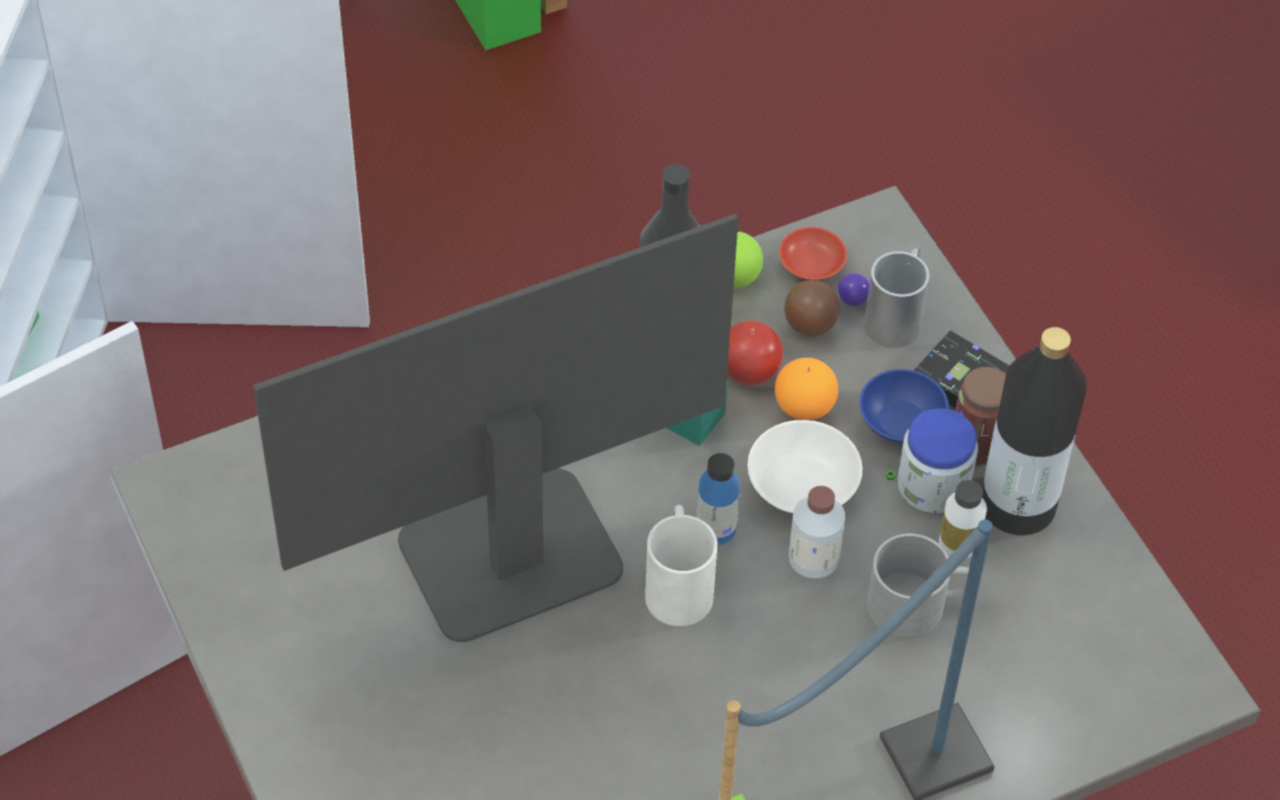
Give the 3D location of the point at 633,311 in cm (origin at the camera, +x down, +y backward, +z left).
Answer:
(-9.1, -287.2, 0.7)

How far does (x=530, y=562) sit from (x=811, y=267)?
554 millimetres

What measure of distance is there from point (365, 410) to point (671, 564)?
0.481m

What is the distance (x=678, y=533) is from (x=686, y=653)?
133 mm

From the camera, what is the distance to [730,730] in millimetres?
2737

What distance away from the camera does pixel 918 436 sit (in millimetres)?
3122

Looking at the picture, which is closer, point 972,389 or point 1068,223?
point 972,389

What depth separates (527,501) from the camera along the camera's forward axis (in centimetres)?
300.8

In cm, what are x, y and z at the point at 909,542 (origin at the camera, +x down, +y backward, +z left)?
(15.8, -307.8, -29.8)

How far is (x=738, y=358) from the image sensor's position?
323.6 cm

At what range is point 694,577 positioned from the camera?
3.011 m

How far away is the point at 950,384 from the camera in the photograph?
3260mm

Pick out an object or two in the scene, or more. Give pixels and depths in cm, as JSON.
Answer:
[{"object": "bottle", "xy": [816, 533], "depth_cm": 305.9}]

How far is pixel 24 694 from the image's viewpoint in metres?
3.605

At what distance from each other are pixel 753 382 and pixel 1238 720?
67.6 centimetres

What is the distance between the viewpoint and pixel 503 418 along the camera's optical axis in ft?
9.532

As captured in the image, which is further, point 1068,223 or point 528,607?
point 1068,223

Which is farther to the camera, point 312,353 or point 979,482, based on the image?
point 312,353
